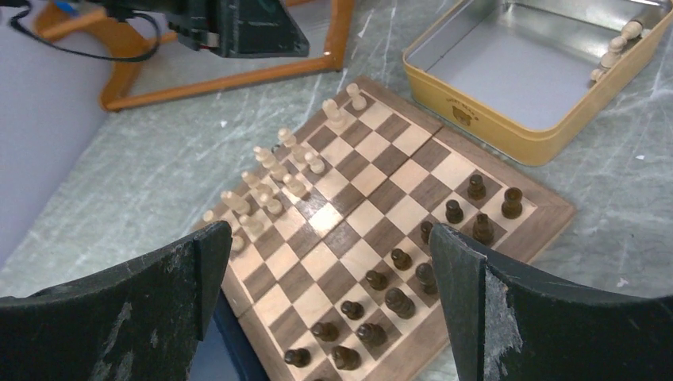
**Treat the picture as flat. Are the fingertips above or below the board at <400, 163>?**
Below.

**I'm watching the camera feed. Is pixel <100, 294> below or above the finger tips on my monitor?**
Below.

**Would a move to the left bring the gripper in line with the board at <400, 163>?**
no

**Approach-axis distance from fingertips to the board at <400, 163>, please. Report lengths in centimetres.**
16.9 cm forward.

